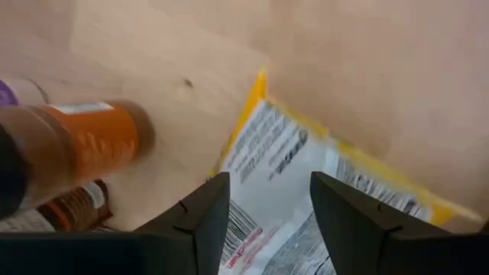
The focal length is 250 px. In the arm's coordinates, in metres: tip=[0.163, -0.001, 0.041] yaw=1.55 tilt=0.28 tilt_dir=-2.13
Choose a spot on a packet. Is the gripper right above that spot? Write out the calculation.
Packet: at (294, 187)
Spot straight below the gripper: (272, 172)
Offset right in the image ≈ 0.011 m
Offset up in the image ≈ -0.007 m
Image right, in the arm's axes = (cos(yaw), sin(yaw)) = (cos(1.55), sin(1.55)) = (0.021, 1.000)
Image up, in the arm's axes = (-sin(yaw), cos(yaw)) = (-1.000, 0.021)
Move = offset right · image right + offset up · image up = 0.011 · (0.021, 1.000) + (-0.007) · (-1.000, 0.021) = (0.007, 0.011) m
New position = tip + move = (0.163, -0.001) + (0.007, 0.011) = (0.170, 0.010) m
Distance to move = √(0.007² + 0.011²) = 0.013 m
Lined up (within 0.02 m)? 0.013 < 0.02, so yes
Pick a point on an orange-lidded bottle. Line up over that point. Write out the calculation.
Orange-lidded bottle: at (84, 141)
Spot straight below the gripper: (272, 172)
Offset right in the image ≈ -0.090 m
Offset up in the image ≈ 0.014 m
Image right, in the arm's axes = (cos(yaw), sin(yaw)) = (cos(1.55), sin(1.55)) = (0.021, 1.000)
Image up, in the arm's axes = (-sin(yaw), cos(yaw)) = (-1.000, 0.021)
Move = offset right · image right + offset up · image up = -0.090 · (0.021, 1.000) + 0.014 · (-1.000, 0.021) = (-0.016, -0.090) m
New position = tip + move = (0.163, -0.001) + (-0.016, -0.090) = (0.147, -0.091) m
Distance to move = √((-0.016)² + (-0.090)²) = 0.091 m
Already lined up (within 0.02 m)? 0.091 ≥ 0.02, so no
